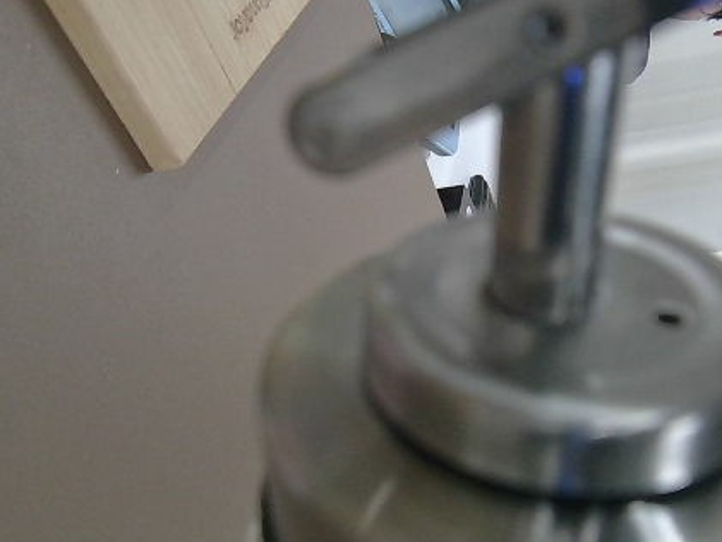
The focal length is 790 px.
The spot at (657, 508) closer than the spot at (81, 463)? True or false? True.
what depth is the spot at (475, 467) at 10.4 cm.
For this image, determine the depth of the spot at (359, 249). 55.2 cm.
